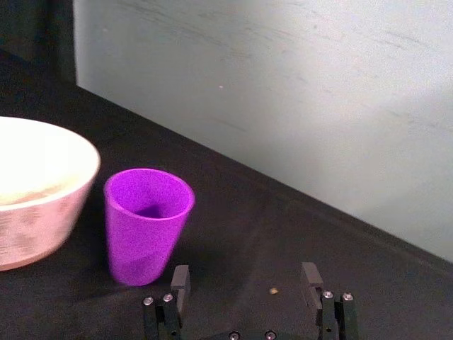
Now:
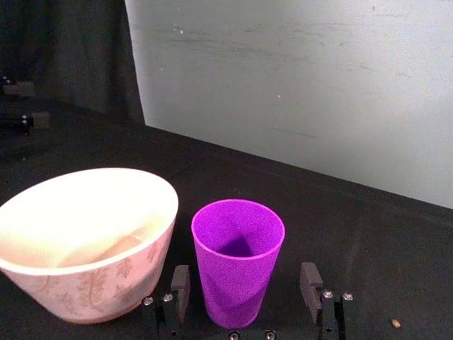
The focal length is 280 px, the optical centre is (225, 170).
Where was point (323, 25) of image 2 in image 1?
[271, 29]
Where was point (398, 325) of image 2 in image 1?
[275, 292]
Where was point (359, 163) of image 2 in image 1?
[280, 163]
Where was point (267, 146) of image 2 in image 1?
[202, 132]
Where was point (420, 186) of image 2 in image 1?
[324, 190]
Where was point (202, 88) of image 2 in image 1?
[146, 61]
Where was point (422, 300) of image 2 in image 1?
[297, 275]
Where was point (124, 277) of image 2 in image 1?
[29, 226]
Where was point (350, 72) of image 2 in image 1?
[286, 79]
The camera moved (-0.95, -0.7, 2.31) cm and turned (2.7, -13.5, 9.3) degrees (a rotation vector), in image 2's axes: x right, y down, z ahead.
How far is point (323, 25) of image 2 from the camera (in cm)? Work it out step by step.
Match in image 1: (271, 29)
Lens distortion: small
With the camera's turn undone = (271, 29) rotated by (-2.7, 13.5, -9.3) degrees = (316, 26)
Shift in x = 316 - 323 = -7 px, too small to triangulate
Depth by eye: about 62.1 cm
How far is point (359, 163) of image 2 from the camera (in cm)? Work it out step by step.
Match in image 1: (280, 163)
Lens distortion: small
With the camera's turn undone = (280, 163) rotated by (-2.7, 13.5, -9.3) degrees = (352, 161)
Shift in x = 352 - 359 = -7 px, too small to triangulate
Depth by eye: about 69.9 cm
